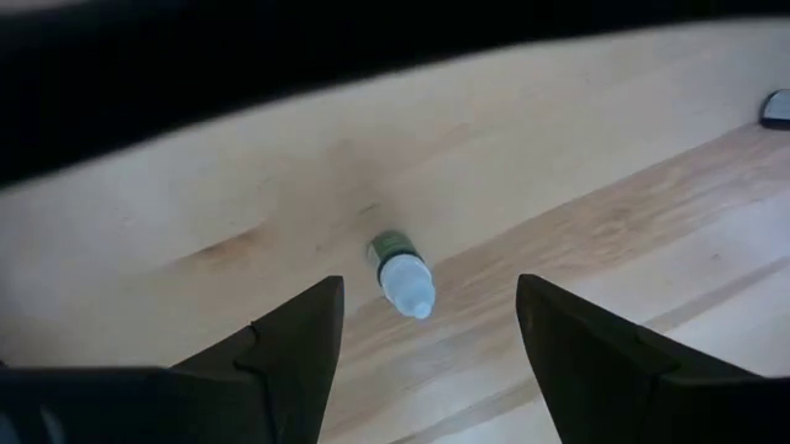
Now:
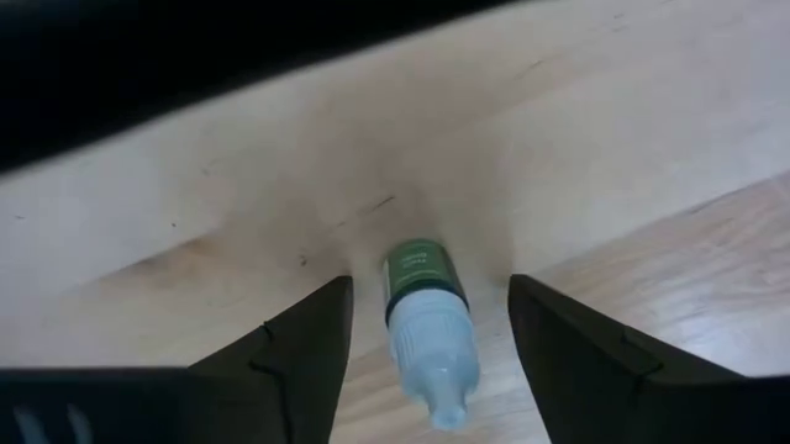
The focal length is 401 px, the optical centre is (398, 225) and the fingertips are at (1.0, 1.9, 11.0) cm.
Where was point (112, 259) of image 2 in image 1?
[184, 245]
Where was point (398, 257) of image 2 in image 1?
[380, 240]
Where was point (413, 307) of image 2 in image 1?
[394, 266]
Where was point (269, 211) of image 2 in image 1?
[298, 214]
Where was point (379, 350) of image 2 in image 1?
[373, 302]
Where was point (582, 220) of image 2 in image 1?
[496, 213]
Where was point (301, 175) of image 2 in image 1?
[320, 190]
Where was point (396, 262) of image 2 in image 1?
[380, 243]
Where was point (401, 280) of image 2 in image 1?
[386, 251]
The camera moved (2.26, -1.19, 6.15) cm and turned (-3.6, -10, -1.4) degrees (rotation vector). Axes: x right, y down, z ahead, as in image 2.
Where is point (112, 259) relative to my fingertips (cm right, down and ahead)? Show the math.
Match in image 1: (184, 245)
Lens distortion: small
With the camera's turn undone = (184, 245) rotated by (3.6, 10, 1.4) degrees = (267, 215)
Shift in x = 267 − 112 = 155 px
Pixels from centre = 267 − 398 = -131 px
Depth = (focal length × move right − pixels from centre × move ahead) / shift = (401 × 2.26 − (-131) × 6.15) / 155 = (906.26 − (-805.65)) / 155 = 1711.91 / 155 = 11.0 cm
Right of the camera = (x − centre x) × depth / focal length = (112 − 398) × 11.0 / 401 = -7.8 cm
Down from the camera = (y − centre y) × depth / focal length = (259 − 225) × 11.0 / 401 = 0.9 cm
Offset = (right, down, depth) − fingertips = (-7.8, 0.9, 11.0) − (1.0, 1.9, 11.0) = (-8.8, -1.0, 0.0) cm
Would closing now pinch that exact spot? no
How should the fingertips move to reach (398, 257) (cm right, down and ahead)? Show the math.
Match in image 1: (380, 240)
Lens distortion: small
With the camera's turn undone = (380, 240) rotated by (3.6, 10, 1.4) degrees = (450, 215)
Shift in x = 450 − 398 = 52 px
Pixels from centre = 450 − 398 = 52 px
Depth = (focal length × move right − pixels from centre × move ahead) / shift = (401 × 2.26 − 52 × 6.15) / 52 = (906.26 − 319.8) / 52 = 586.46 / 52 = 11.3 cm
Right of the camera = (x − centre x) × depth / focal length = (398 − 398) × 11.3 / 401 = 0.0 cm
Down from the camera = (y − centre y) × depth / focal length = (257 − 225) × 11.3 / 401 = 0.9 cm
Offset = (right, down, depth) − fingertips = (0.0, 0.9, 11.3) − (1.0, 1.9, 11.0) = (-1.0, -1.0, 0.3) cm
Would closing now pinch that exact spot? maybe
